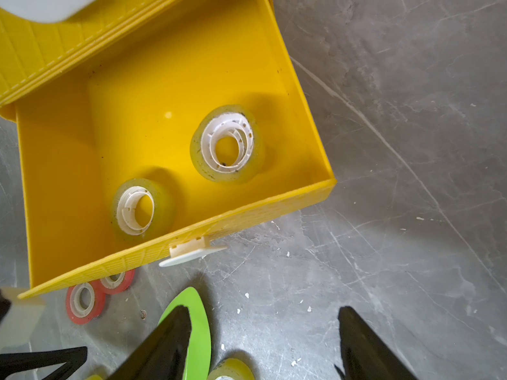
Relative to the fingertips, the closer of the pulled-out yellow plastic drawer at (x=108, y=123) and the roll at (x=228, y=121) is the roll.
